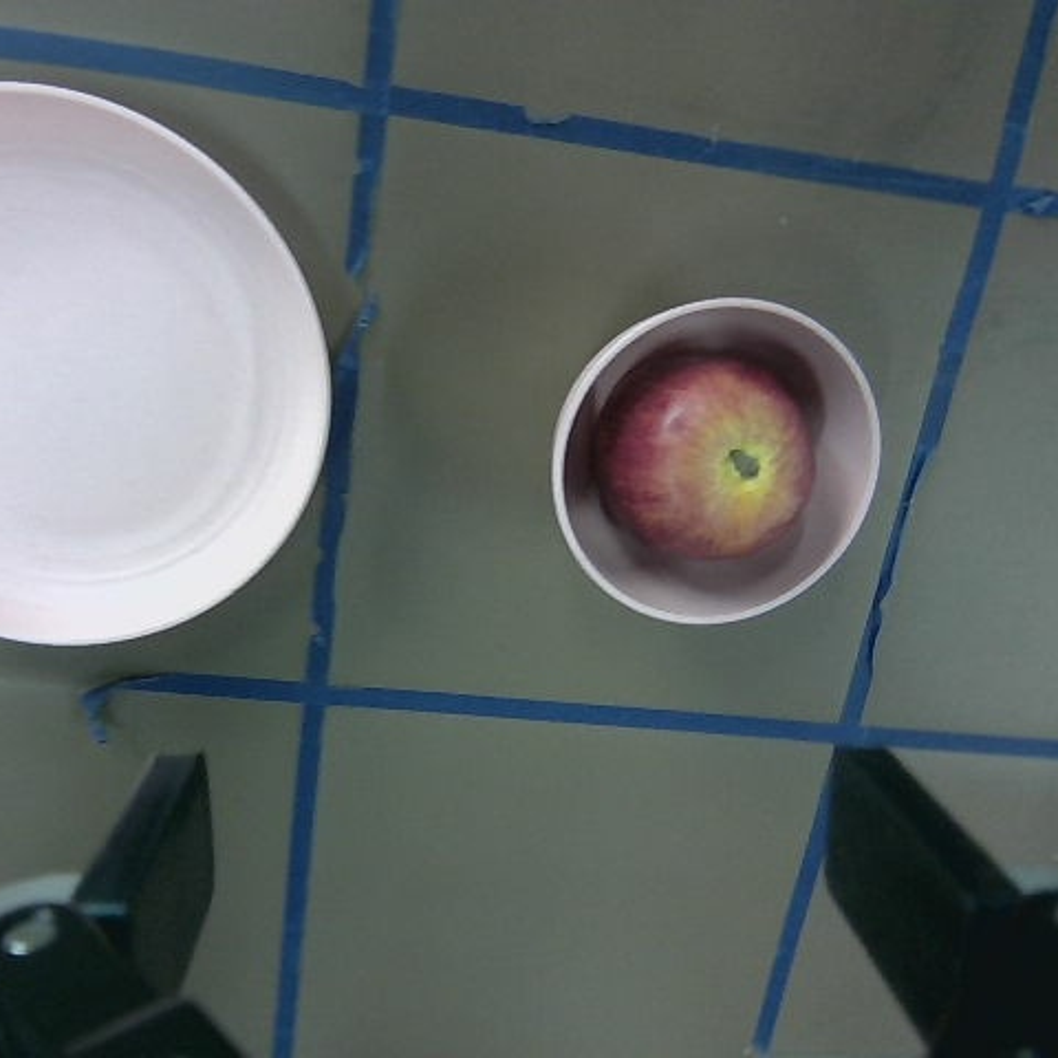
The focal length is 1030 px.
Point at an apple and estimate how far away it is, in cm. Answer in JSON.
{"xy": [704, 452], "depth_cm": 35.3}
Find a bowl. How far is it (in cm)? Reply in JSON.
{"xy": [660, 585], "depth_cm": 39.3}
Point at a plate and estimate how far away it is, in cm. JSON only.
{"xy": [34, 342], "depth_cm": 37.9}
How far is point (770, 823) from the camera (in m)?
0.484
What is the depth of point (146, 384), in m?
0.387
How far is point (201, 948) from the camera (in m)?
0.475
